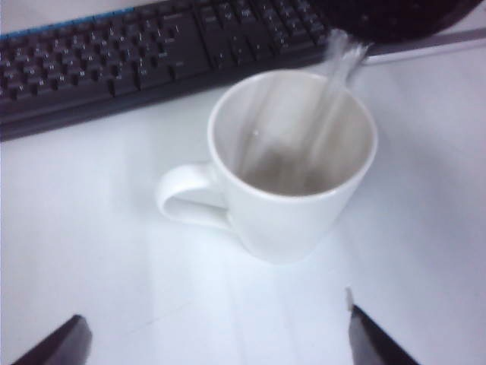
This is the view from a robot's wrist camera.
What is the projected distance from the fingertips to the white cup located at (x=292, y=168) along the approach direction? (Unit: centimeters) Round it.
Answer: 17
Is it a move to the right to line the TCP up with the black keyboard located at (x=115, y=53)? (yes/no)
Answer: no
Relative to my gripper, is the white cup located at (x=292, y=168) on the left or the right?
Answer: right
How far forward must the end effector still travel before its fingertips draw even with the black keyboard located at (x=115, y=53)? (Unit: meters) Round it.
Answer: 0.30
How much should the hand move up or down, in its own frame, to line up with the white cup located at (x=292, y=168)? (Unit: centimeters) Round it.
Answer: down by 4
